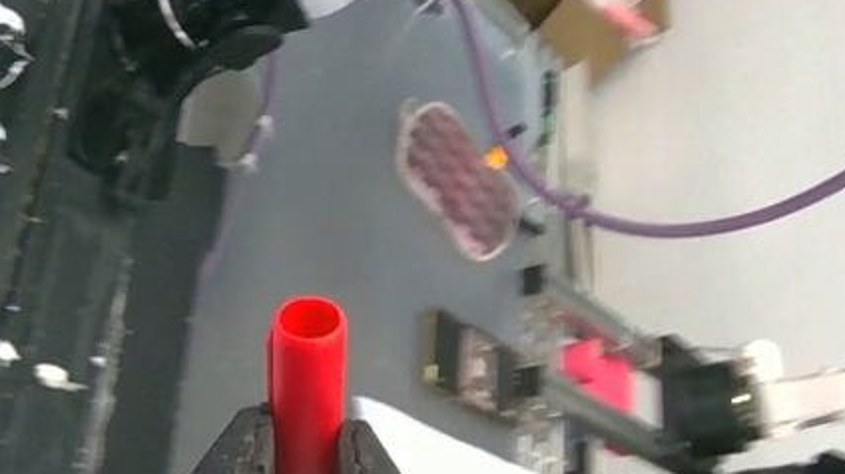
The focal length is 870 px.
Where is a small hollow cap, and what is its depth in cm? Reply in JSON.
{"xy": [307, 367], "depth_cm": 12.8}
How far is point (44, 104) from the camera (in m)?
0.50
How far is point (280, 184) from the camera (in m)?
0.64
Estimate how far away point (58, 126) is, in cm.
50.5
